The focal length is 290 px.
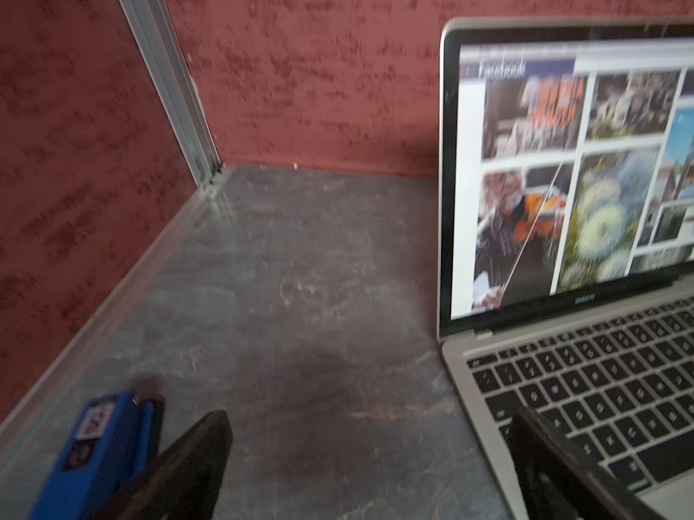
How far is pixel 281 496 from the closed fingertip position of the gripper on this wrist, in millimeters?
135

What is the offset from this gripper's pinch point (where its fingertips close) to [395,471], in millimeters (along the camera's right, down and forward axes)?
(24, 80, 95)

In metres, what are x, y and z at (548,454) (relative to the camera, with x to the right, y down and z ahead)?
(0.053, 0.047, 0.072)

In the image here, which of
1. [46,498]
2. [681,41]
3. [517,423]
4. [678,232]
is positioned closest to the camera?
[517,423]

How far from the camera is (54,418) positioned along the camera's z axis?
0.734ft

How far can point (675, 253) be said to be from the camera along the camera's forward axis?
25.7cm

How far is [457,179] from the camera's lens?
19.3 cm

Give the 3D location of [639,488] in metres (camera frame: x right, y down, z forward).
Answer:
(0.184, 0.134, 0.168)

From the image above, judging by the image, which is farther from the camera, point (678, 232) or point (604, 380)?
point (678, 232)

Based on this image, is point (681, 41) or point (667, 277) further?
point (667, 277)

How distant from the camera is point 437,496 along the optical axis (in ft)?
0.591

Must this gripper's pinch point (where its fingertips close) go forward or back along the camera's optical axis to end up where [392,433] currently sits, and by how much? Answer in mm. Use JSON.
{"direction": "forward", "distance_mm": 110}

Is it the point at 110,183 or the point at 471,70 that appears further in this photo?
the point at 110,183

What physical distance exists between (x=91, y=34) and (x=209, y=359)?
0.328 m

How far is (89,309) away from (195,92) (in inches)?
11.39

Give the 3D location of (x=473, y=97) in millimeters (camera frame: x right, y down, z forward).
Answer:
(80, -96, 177)

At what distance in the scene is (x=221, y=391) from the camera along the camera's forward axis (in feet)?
0.757

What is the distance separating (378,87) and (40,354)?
0.447 meters

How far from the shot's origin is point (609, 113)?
0.197 m

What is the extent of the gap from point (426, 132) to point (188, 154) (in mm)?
350

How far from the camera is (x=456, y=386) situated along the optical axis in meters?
0.217

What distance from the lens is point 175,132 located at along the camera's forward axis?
16.95 inches

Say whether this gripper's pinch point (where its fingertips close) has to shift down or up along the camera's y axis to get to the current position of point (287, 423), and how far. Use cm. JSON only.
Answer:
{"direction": "down", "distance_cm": 5.9}

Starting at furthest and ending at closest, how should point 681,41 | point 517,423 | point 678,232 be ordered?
point 678,232
point 681,41
point 517,423

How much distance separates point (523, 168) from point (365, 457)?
21.8 cm

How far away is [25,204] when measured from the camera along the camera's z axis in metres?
0.275

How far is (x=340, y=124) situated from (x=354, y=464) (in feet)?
1.255
